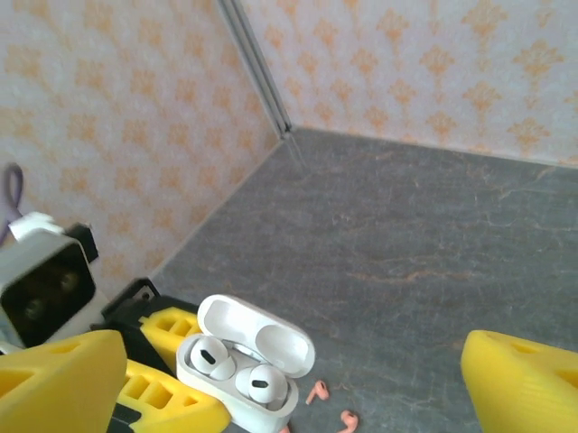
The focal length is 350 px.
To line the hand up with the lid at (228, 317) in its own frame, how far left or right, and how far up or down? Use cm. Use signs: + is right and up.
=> -3.2, -4.9
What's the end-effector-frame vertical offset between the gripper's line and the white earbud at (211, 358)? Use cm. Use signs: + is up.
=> -5.5
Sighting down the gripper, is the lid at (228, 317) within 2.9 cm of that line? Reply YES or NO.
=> NO
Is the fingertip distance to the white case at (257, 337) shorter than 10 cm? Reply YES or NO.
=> YES
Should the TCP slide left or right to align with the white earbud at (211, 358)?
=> left
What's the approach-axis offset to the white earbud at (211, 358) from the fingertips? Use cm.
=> 4.4
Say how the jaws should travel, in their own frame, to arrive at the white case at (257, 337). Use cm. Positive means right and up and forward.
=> -1.7, -5.4, 5.6
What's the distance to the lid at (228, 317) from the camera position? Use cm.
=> 17.2
